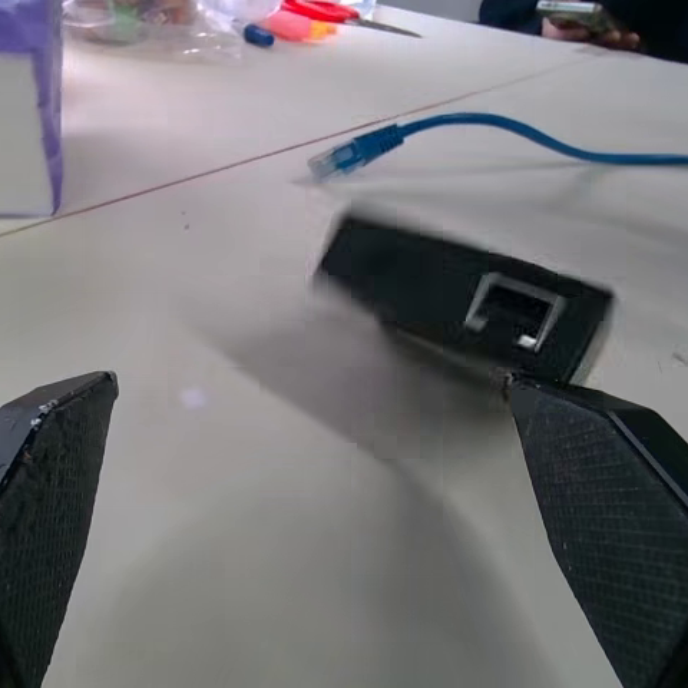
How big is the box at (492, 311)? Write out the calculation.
Actual span ≈ 5.3 cm
Opposite edges: (321, 260), (595, 342)
Span in pixels = sqrt((595 - 321)^2 + (342 - 260)^2) = 286 px
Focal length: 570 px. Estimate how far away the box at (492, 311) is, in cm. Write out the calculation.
Depth = focal length * actual span / span in pixels = 570 * 5.3 / 286 = 10.6 cm
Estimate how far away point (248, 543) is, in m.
0.096
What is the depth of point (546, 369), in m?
0.097
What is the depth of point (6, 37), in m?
0.145
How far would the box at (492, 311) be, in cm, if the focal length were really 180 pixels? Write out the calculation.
Depth = focal length * actual span / span in pixels = 180 * 5.3 / 286 = 3.3 cm
